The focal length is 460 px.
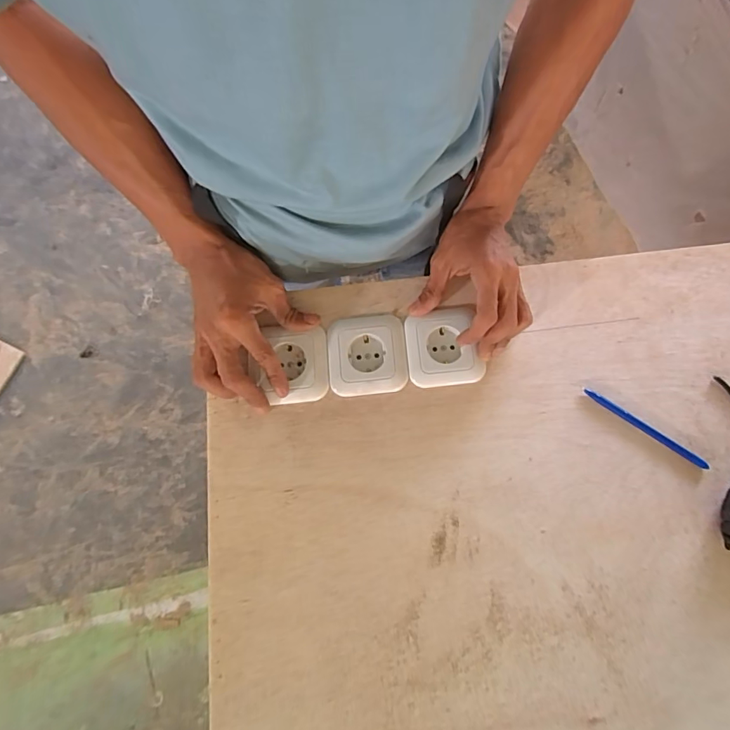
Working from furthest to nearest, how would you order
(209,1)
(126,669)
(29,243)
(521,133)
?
(29,243), (126,669), (521,133), (209,1)

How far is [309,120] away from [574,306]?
0.337 m

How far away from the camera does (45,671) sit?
4.048 feet

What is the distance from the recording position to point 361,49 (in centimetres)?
25.2

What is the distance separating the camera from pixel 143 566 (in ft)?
4.092

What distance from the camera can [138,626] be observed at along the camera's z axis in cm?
123.4

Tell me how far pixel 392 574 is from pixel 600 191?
1256 millimetres

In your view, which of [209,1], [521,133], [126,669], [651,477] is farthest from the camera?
[126,669]

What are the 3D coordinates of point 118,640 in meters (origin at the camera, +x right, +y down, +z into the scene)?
(-0.574, 0.640, 1.237)

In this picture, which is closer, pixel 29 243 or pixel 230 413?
pixel 230 413

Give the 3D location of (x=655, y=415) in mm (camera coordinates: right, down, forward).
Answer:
(297, 49, 450)

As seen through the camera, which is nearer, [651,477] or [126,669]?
[651,477]

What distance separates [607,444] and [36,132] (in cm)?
172.3

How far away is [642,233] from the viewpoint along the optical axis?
3.611ft

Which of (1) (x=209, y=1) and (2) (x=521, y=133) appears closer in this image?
(1) (x=209, y=1)

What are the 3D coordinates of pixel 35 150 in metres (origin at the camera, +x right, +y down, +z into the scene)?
(-0.958, -0.639, 1.390)

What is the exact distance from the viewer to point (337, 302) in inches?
19.62

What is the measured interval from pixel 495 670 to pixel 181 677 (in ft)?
3.437

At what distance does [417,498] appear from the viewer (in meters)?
0.461

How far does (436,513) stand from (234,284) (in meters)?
0.288

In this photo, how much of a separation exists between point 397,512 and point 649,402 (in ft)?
0.913

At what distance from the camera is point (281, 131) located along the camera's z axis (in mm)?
304

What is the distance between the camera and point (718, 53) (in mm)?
784
